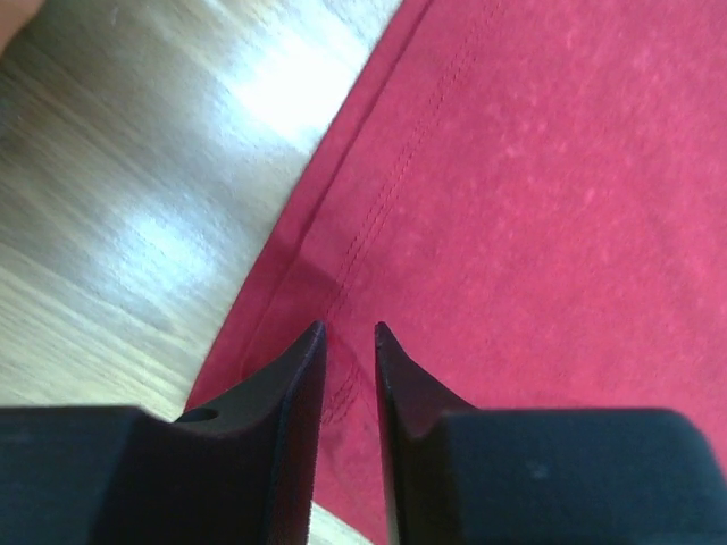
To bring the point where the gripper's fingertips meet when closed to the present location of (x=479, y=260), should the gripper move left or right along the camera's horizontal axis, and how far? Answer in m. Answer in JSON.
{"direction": "right", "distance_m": 0.052}

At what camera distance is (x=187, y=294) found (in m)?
0.163

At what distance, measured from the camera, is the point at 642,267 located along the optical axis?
194 mm

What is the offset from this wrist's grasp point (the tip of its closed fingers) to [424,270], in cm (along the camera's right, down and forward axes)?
(2.9, -2.2, 2.7)

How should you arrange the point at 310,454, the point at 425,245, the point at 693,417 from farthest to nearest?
the point at 693,417 → the point at 425,245 → the point at 310,454

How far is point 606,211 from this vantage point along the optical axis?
184mm

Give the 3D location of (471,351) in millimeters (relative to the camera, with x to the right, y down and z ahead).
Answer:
(45, 31, 189)

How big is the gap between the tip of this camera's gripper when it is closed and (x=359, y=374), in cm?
3.9

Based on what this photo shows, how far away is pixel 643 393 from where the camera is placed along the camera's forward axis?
0.695 ft

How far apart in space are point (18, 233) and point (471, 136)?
6.39 inches

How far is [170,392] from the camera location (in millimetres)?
171

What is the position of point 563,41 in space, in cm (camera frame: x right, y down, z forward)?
(7.4, -8.8, 16.4)

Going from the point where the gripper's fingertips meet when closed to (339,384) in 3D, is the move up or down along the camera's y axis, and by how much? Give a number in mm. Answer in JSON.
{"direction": "down", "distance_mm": 25}

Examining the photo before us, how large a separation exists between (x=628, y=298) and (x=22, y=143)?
241mm

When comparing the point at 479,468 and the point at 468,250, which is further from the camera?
the point at 468,250

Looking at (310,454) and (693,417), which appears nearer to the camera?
(310,454)

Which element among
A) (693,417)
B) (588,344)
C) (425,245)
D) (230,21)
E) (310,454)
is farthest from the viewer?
(693,417)

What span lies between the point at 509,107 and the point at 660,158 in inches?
2.82

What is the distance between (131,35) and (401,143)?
9.5cm

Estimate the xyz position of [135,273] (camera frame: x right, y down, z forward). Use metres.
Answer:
(-0.082, -0.002, 0.158)

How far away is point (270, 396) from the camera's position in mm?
85

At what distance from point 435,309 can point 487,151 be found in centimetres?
6.5

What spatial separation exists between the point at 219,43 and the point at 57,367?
12.9 centimetres

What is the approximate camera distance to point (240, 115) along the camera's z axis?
151 millimetres

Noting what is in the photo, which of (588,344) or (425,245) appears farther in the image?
(588,344)

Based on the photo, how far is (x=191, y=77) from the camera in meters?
0.146

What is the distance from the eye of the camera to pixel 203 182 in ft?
0.507
